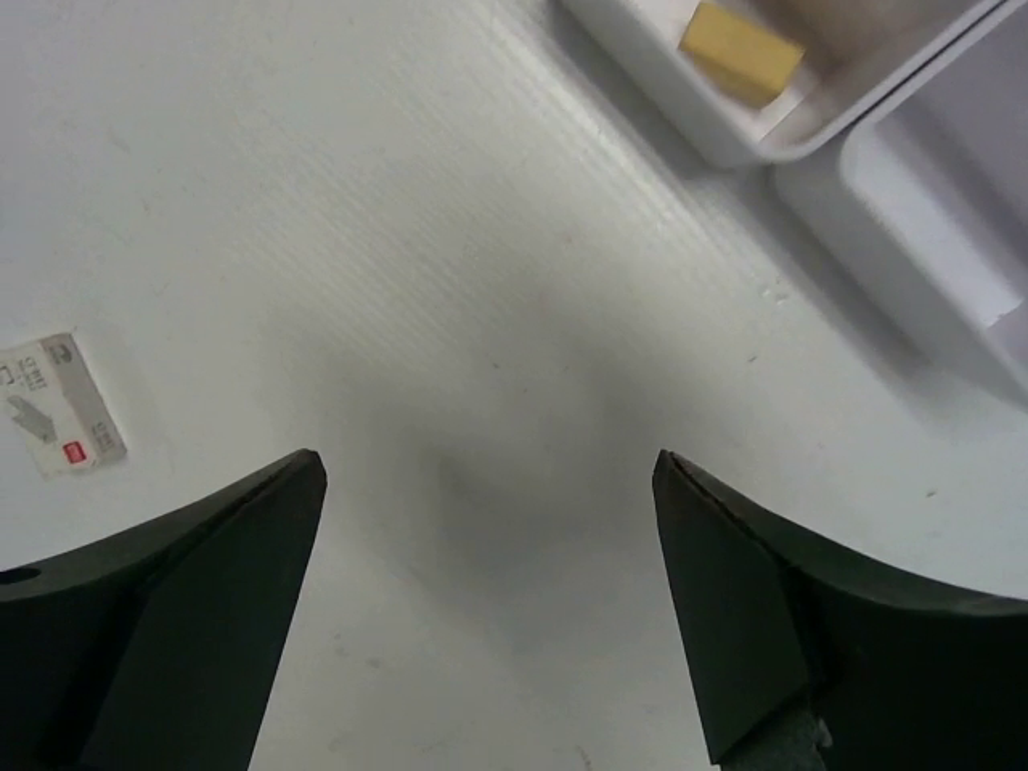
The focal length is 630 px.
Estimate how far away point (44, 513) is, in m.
0.284
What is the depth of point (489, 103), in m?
0.209
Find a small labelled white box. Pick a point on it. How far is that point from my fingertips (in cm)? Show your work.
Where the fingertips would meet: pixel (487, 465), depth ≈ 14.9 cm
Small labelled white box: pixel (55, 405), depth ≈ 25.0 cm
Ahead = object depth − fingertip depth = 25.0 − 14.9 = 10.1 cm
Right of the fingertips ≈ -17.8 cm
Down from the fingertips ≈ -1.2 cm
Straight-line distance = √(ahead² + right² + down²) = √(10.1² + (-17.8)² + (-1.2)²) = 20.5 cm
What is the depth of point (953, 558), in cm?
23.0
